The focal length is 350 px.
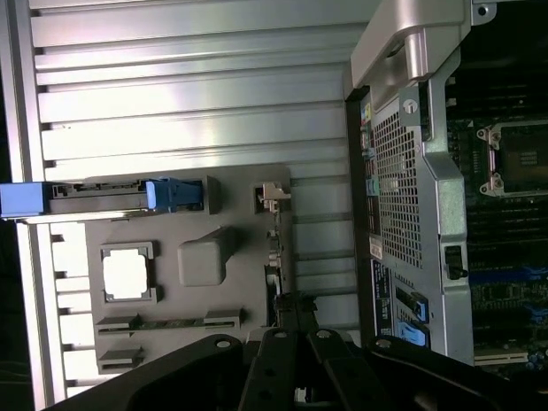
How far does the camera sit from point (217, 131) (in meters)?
0.368

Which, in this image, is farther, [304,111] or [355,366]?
[304,111]

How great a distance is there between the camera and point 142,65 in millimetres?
367

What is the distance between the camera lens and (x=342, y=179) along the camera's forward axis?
36.7cm

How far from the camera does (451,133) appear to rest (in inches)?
13.60

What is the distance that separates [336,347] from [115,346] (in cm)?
34.1

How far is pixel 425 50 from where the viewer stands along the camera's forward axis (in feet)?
0.661

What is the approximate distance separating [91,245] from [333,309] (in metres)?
0.265

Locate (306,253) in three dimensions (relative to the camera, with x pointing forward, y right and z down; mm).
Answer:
(371, 35, 51)

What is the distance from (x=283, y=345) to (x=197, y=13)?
366mm

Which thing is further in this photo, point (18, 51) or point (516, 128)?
point (18, 51)

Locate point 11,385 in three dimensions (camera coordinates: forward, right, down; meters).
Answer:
(1.239, -0.940, 0.647)

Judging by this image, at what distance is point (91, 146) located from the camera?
37.2 centimetres

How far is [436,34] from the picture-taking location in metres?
0.200

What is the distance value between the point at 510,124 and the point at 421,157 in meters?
0.202

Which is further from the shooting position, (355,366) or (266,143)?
(266,143)

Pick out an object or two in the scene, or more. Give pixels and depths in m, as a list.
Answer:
- gpu (274, 248): 0.296 m

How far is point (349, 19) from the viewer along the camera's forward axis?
35.9 centimetres
